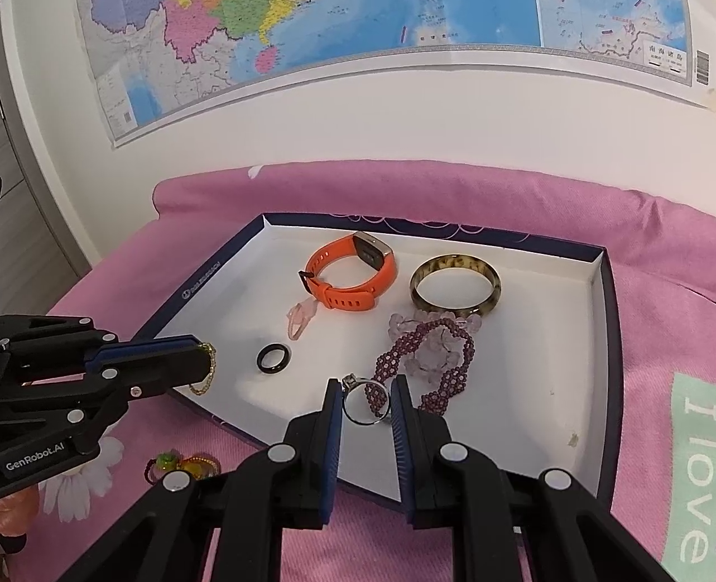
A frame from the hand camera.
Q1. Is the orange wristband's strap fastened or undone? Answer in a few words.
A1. It's fastened in a loop

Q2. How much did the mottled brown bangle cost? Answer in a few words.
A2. Can't tell from the photo

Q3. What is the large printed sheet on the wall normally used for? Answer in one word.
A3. Navigation

Q4. Estimate the distance between the camera and the shallow white box tray at pixel (557, 365). I need it in centimetres. Digits only.
A4. 16.7

